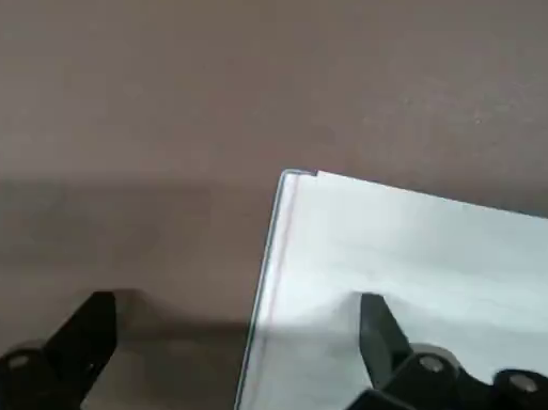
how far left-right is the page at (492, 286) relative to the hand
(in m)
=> right: 0.087
